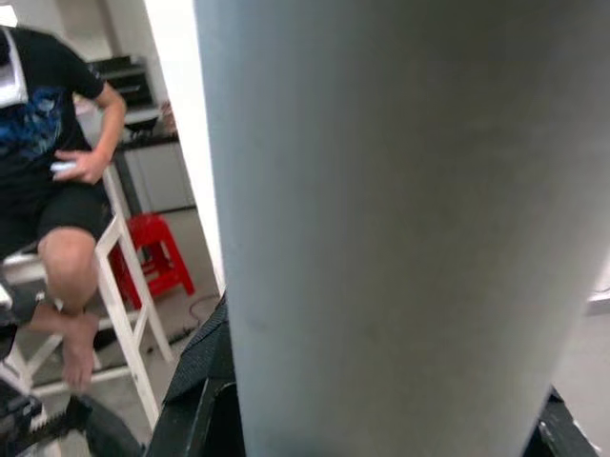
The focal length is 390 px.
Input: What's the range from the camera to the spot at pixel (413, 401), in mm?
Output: roughly 54 millimetres
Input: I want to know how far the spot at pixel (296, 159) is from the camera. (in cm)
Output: roughly 4.6 centimetres
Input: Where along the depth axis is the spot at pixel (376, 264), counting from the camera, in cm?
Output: roughly 4.7 centimetres
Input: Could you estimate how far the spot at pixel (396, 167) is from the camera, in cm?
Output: roughly 4.5 centimetres
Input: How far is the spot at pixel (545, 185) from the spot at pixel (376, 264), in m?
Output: roughly 0.021 metres
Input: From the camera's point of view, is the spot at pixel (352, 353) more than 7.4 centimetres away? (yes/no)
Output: no
